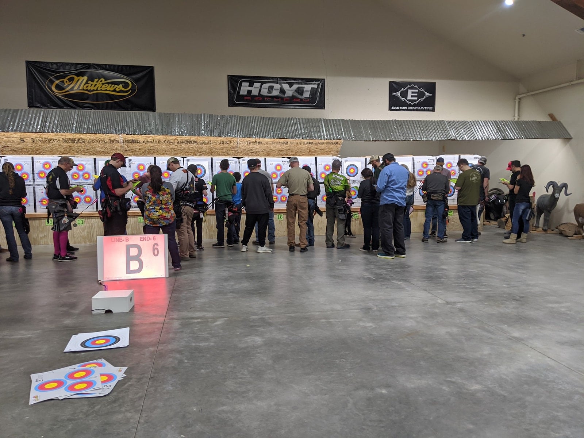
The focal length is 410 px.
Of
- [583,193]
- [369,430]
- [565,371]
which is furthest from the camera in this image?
[583,193]

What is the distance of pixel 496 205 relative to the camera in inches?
463

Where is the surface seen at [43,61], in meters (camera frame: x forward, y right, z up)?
(9.71, -5.83, 3.69)

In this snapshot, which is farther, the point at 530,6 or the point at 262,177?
the point at 530,6

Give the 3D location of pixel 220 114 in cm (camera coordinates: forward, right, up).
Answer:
(1042, -181, 263)

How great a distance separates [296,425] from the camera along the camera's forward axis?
81.0 inches

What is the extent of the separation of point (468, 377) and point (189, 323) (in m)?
2.19

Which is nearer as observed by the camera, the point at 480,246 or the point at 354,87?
the point at 480,246

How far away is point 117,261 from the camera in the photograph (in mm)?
5035

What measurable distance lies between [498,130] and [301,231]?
6.74m

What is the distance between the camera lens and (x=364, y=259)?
21.4ft

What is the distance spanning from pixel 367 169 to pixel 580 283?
3451mm

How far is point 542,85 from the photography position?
11.1 meters

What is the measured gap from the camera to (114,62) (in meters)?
10.1

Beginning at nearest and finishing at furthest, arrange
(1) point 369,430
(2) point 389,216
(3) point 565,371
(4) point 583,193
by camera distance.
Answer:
1. (1) point 369,430
2. (3) point 565,371
3. (2) point 389,216
4. (4) point 583,193

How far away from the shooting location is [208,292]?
456cm

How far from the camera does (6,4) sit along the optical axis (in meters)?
9.53

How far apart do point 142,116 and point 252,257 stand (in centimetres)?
468

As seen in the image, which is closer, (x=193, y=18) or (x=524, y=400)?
(x=524, y=400)

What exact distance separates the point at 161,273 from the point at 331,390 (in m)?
3.39

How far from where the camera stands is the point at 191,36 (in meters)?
10.5

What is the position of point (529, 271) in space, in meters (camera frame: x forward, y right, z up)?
(5.56, 3.20, -0.71)

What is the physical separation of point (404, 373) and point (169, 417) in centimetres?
141
